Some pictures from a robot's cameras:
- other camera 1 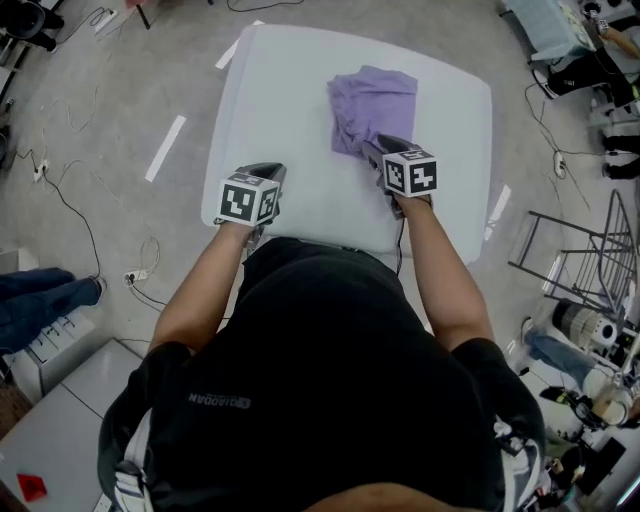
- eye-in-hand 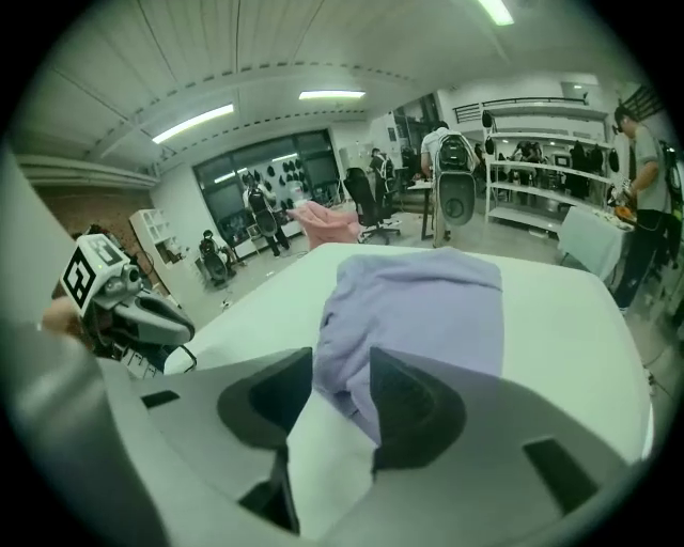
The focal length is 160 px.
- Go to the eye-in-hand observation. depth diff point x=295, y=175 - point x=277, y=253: 2.1 feet
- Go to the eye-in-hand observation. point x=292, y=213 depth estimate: 5.6 feet
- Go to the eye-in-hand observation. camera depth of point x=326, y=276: 1.3 feet
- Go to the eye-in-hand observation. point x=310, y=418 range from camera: 0.4 feet
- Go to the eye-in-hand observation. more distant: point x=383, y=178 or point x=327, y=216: point x=383, y=178
